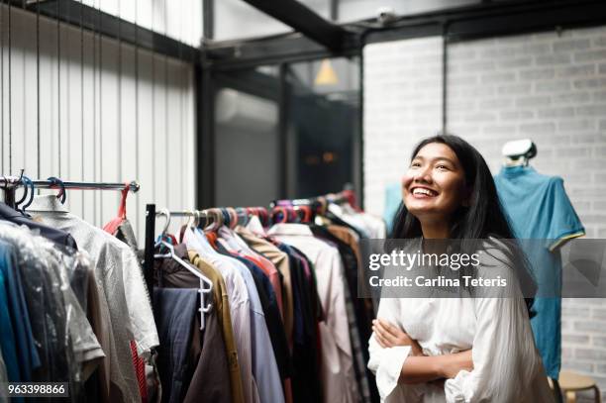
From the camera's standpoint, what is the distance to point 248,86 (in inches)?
177

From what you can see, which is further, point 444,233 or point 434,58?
point 434,58

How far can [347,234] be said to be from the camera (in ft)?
8.76

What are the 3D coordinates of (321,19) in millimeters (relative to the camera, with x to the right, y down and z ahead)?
(114, -1131, 3551)

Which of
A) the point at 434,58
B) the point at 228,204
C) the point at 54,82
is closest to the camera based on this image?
the point at 54,82

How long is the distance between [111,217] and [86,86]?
0.81m

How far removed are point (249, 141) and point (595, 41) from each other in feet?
8.19

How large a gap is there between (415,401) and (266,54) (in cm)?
326

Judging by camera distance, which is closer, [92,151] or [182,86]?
[92,151]

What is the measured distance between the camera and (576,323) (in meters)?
3.41

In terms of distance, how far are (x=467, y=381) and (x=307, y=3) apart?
3.43m

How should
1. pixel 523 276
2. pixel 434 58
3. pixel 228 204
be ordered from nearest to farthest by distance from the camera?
pixel 523 276, pixel 434 58, pixel 228 204

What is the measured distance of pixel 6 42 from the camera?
8.15 feet

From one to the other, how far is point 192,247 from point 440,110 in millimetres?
2340

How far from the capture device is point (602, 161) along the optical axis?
3.36 m

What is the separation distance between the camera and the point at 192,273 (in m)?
1.88

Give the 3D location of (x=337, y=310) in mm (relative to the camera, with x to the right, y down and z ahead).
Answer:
(140, 446, 2340)

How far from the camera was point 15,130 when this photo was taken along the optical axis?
2.55 meters

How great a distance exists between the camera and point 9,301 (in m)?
1.22

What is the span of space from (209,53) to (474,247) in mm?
3391

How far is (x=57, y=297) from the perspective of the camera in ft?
4.08

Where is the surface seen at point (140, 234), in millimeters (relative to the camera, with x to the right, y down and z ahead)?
(-1002, 201, 3518)

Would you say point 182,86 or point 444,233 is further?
point 182,86
